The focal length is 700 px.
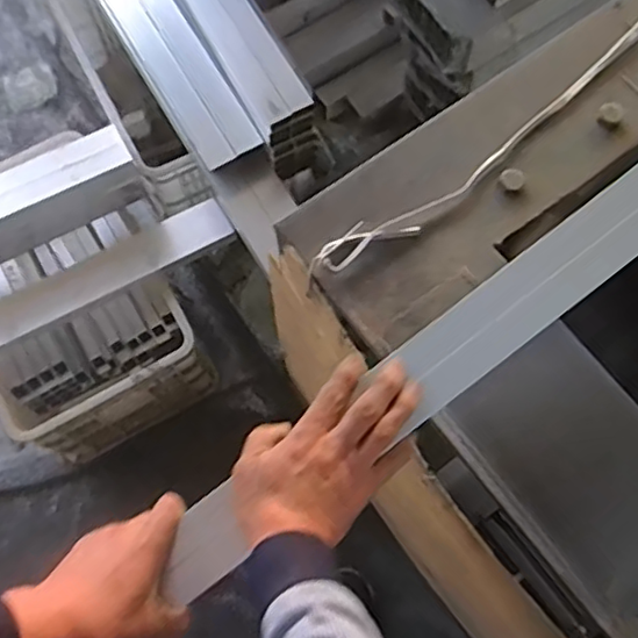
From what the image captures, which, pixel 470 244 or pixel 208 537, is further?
pixel 470 244

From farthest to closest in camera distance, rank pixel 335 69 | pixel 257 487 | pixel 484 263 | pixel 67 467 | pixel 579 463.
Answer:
pixel 335 69 > pixel 67 467 > pixel 484 263 > pixel 579 463 > pixel 257 487

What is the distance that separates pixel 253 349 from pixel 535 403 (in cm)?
89.5

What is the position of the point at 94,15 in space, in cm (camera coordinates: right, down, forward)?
(-46.1, -62.1, 150.5)

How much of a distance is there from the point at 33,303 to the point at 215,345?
1.356 feet

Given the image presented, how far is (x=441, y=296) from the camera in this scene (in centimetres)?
66.5

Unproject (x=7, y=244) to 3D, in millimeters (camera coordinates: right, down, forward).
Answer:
(-523, -122, 1202)

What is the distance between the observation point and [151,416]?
4.496 ft

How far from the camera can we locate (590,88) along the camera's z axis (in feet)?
2.418

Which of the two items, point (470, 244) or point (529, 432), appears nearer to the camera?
point (529, 432)

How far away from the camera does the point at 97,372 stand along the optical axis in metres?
1.278

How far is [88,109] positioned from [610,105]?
48.35 inches

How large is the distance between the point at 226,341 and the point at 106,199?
399 mm

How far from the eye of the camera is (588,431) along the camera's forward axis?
2.001 feet

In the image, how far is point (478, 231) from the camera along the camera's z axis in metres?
0.687

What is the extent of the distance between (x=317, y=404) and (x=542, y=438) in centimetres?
21.3

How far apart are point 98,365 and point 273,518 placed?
33.52 inches

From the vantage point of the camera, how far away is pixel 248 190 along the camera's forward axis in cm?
121.6

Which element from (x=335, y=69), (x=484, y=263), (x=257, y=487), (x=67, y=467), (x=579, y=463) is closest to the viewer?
(x=257, y=487)

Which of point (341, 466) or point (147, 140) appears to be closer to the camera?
point (341, 466)

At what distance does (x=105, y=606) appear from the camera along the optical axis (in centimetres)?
50.5

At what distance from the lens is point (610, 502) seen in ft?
1.919

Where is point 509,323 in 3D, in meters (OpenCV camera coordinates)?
(0.158, 0.005, 0.576)
